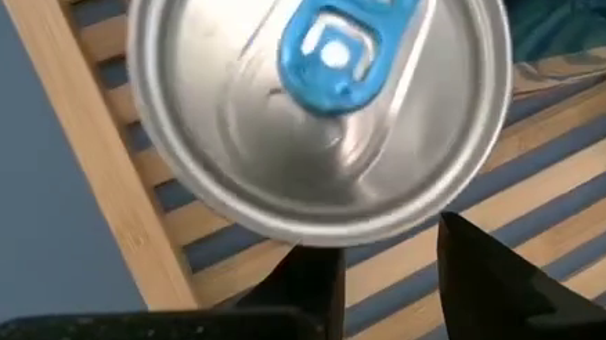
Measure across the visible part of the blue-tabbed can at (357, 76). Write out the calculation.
True size ≈ 5.5 cm
Endpoints: (130, 76), (512, 76)
Apparent size = 512 - 130 = 382 px
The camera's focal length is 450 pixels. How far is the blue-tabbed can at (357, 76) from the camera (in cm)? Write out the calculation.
Depth = focal length * true size / apparent size = 450 * 5.5 / 382 = 6.5 cm
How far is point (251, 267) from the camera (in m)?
0.183
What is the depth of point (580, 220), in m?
0.221
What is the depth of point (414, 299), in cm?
20.0
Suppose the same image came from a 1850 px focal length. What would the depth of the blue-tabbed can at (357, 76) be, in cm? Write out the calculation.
Depth = focal length * true size / apparent size = 1850 * 5.5 / 382 = 26.6 cm
